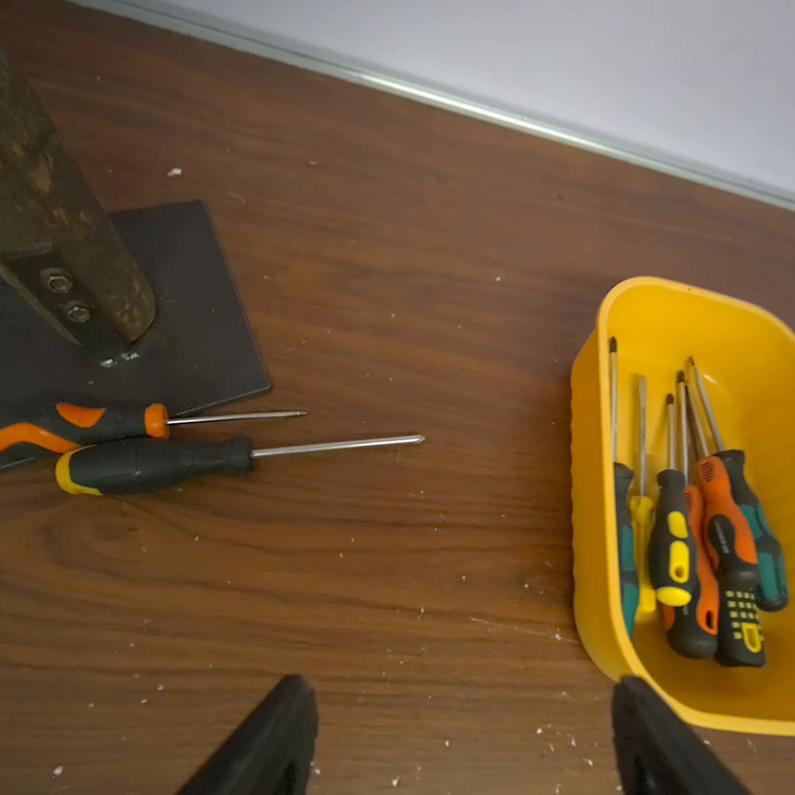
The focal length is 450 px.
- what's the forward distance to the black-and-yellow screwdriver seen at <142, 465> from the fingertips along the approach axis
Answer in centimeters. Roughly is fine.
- 13 cm ahead.
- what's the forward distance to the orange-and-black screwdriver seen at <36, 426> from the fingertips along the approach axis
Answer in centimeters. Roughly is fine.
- 13 cm ahead.
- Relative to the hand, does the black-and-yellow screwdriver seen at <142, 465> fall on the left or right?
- It's left for the black-and-yellow screwdriver seen at <142, 465>.
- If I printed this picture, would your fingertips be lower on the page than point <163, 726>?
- No.
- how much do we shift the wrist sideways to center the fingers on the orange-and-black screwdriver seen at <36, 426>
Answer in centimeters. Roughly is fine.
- Maybe 21 cm to the left.
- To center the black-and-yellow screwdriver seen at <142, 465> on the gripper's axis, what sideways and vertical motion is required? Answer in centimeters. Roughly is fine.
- It's 16 cm to the left and 3 cm down.
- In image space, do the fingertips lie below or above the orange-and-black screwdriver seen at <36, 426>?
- The fingertips appear below the orange-and-black screwdriver seen at <36, 426> in the photo.
